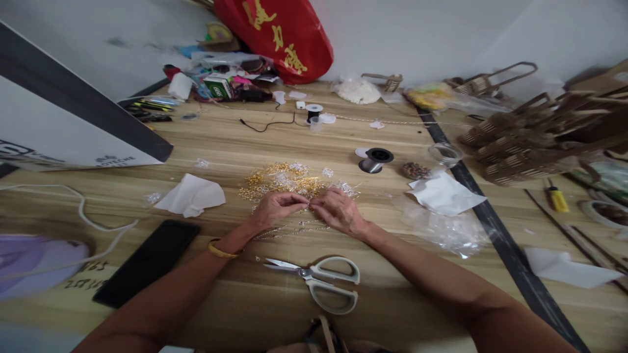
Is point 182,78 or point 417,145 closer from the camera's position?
point 417,145

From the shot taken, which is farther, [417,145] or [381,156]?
[417,145]

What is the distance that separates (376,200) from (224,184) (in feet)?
1.239

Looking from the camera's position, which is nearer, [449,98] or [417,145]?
[417,145]

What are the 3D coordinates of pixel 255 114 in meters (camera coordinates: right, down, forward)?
(-0.194, -0.322, 0.566)

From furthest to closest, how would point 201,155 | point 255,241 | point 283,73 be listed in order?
point 283,73
point 201,155
point 255,241

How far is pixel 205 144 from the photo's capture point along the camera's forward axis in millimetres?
462

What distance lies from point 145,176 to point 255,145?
0.295 metres

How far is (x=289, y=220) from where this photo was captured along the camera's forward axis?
12.95 inches

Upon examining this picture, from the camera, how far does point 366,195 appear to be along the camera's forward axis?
14.78 inches

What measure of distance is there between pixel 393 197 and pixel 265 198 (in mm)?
308

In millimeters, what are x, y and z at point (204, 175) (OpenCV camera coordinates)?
(-270, -15, 396)

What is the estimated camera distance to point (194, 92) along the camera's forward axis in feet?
2.038

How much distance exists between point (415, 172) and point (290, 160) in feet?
1.094

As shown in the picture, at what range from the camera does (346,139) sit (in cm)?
50.8

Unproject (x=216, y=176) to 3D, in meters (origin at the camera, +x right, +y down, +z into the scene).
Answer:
(-0.235, -0.010, 0.394)

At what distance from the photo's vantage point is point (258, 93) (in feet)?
1.900

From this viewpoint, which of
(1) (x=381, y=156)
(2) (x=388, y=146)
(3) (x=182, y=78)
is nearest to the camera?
(1) (x=381, y=156)

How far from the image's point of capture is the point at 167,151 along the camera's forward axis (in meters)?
0.432

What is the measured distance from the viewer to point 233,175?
39.5 cm

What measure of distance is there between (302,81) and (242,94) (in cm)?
32.7

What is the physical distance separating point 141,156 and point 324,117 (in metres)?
0.557

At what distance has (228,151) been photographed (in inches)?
17.69
